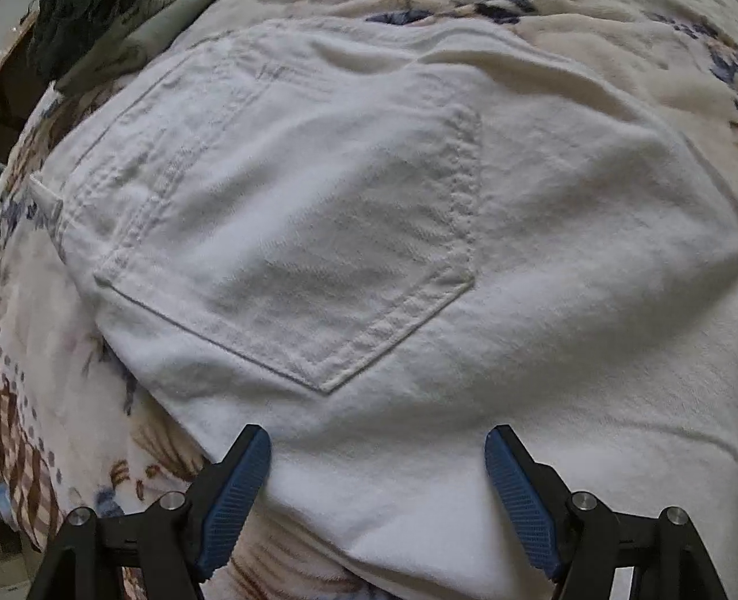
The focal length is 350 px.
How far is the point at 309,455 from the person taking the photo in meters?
0.117

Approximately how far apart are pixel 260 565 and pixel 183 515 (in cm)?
9.0

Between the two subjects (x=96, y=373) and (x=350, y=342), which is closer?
(x=350, y=342)

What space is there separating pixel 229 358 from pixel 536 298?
4.26 inches

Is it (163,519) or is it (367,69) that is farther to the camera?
(367,69)

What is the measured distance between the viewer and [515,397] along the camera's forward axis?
0.108 meters

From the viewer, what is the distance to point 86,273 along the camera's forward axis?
125 millimetres

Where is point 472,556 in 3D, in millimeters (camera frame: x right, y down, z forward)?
(36, 87, 93)

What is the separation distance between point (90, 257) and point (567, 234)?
0.200m

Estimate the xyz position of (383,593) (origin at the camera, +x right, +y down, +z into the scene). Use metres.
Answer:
(0.006, 0.124, 0.111)

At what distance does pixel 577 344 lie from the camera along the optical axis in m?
0.102

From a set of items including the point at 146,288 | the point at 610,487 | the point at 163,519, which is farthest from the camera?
the point at 146,288

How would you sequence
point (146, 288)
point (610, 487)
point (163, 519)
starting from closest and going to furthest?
point (163, 519) → point (610, 487) → point (146, 288)

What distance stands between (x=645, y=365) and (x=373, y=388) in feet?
0.337

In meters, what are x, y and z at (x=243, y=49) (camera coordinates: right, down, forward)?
(-0.068, -0.138, 0.147)

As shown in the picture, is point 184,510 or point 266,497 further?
point 266,497

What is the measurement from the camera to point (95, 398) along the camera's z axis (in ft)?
0.537

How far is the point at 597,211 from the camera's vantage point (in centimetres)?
10.6

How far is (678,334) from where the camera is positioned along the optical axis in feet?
0.316

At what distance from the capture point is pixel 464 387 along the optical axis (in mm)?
109

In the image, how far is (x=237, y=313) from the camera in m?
0.121

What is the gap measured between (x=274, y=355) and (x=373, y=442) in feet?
0.150

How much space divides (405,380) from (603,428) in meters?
0.076
